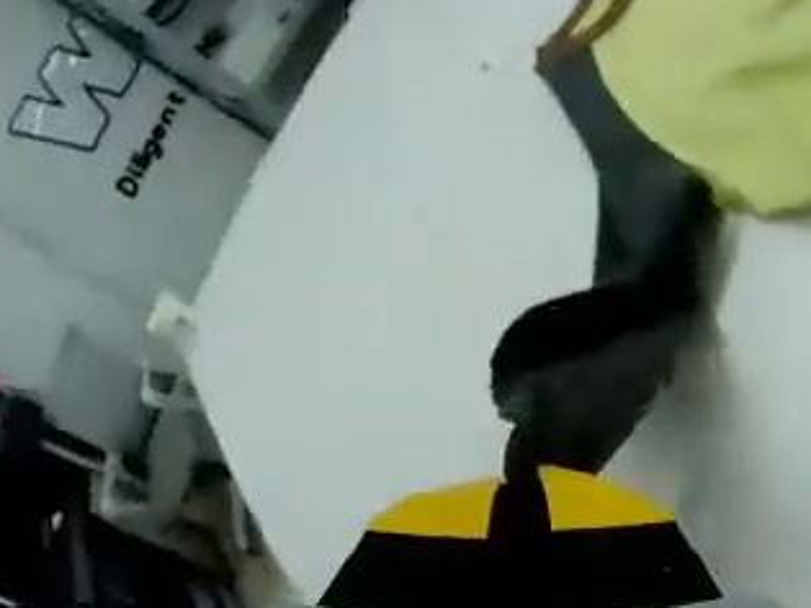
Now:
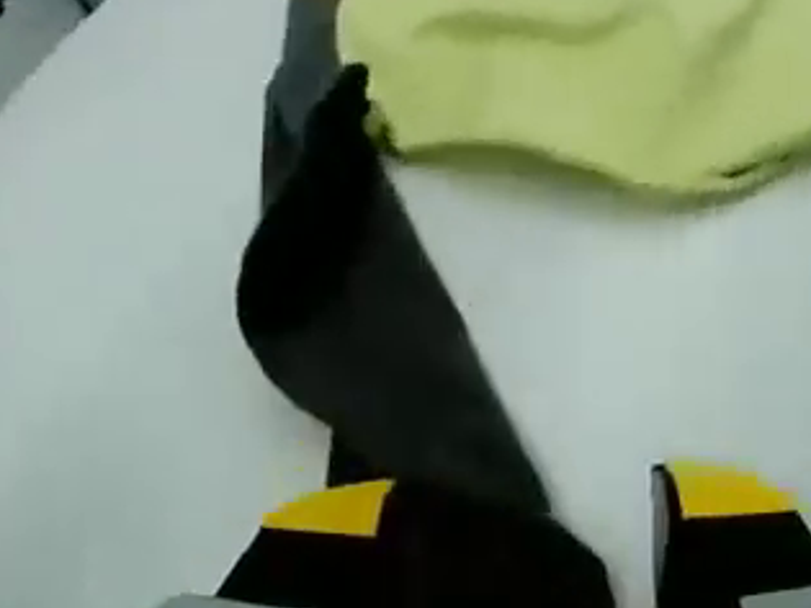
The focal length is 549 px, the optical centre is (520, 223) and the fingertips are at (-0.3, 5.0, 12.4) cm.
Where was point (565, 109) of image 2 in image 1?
out of view
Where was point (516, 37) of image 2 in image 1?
[802, 77]
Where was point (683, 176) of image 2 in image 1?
out of view
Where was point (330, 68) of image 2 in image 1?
[644, 146]
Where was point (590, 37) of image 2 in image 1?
out of view
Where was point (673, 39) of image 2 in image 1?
out of view
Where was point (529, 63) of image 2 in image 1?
out of view
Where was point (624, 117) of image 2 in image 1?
out of view
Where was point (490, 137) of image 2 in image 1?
out of view
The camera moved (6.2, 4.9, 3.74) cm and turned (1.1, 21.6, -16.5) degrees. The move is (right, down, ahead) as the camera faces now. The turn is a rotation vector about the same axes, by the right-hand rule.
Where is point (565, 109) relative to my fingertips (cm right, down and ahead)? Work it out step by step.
Match in image 1: out of view, so can't triangulate
Estimated depth ~ 21.2 cm
Right of the camera = (x - centre x) * depth / focal length = (565 - 520) * 21.2 / 549 = 1.7 cm
Down from the camera = (y - centre y) * depth / focal length = (109 - 223) * 21.2 / 549 = -4.4 cm
Offset = (right, down, depth) - fingertips = (1.7, -4.4, 21.2) - (-0.3, 5.0, 12.4) = (2.0, -9.4, 8.8) cm
Between the fingers? no
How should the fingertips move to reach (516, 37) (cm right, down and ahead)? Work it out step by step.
Match in image 1: (802, 77)
Lens distortion: significant, but it mostly cancels in the depth
Without the rotation = (802, 77) rotated by (-1.1, -21.6, 16.5) degrees = (599, 153)
Disparity in y = 153 - 37 = 116 px
Pixels from centre = 153 - 223 = -70 px
Depth = (focal length * move down - pixels from centre * move ahead) / disparity = (549 * 4.9 - (-70) * 3.74) / 116 = (2690.1 - (-261.8)) / 116 = 2951.9 / 116 = 25.4 cm
Right of the camera ~ -0.2 cm
Down from the camera ~ -8.9 cm
Offset = (right, down, depth) - fingertips = (-0.2, -8.9, 25.4) - (-0.3, 5.0, 12.4) = (0.1, -13.9, 13.0) cm
Between the fingers? no
